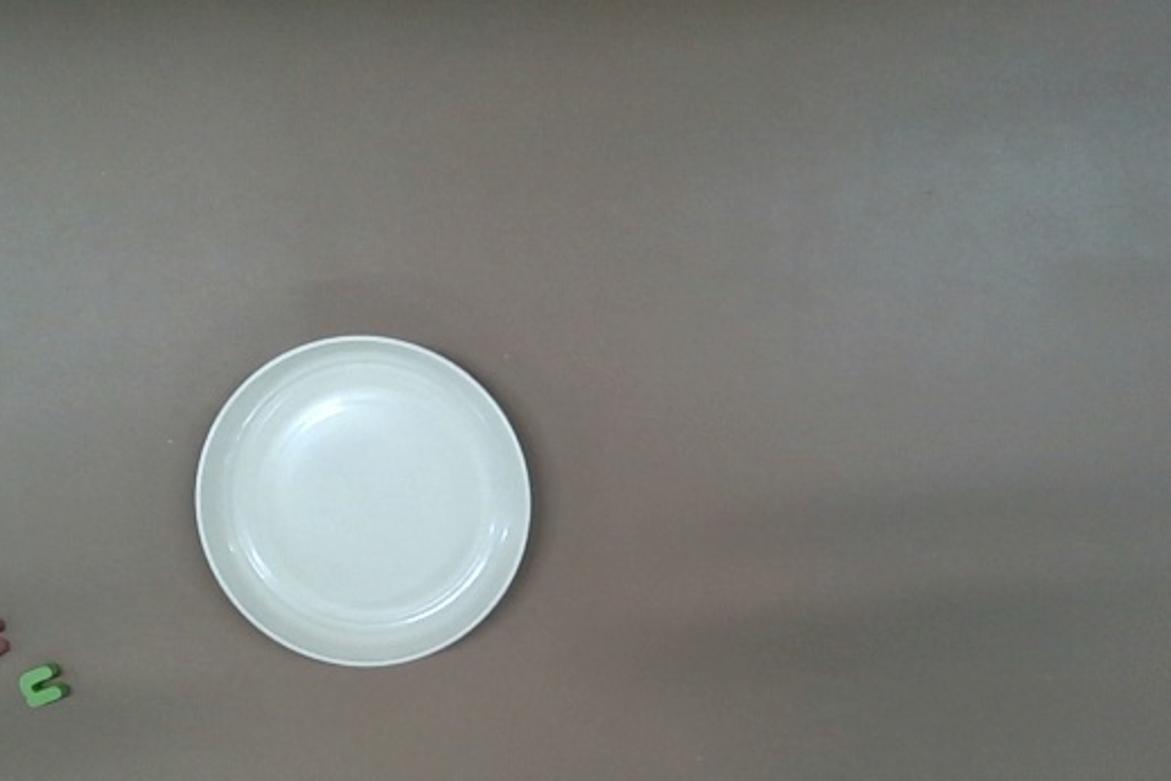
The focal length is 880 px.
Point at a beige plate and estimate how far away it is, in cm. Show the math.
Location: (364, 499)
Edges: (244, 383), (481, 620)
Apparent span = sqrt((481 - 244)^2 + (620 - 383)^2) = 335 px
True span: about 20.1 cm
Depth = focal length * true span / apparent span = 880 * 20.1 / 335 = 52.8 cm
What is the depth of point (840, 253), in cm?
52.2
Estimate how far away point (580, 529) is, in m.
0.548
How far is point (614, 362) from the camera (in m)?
0.532
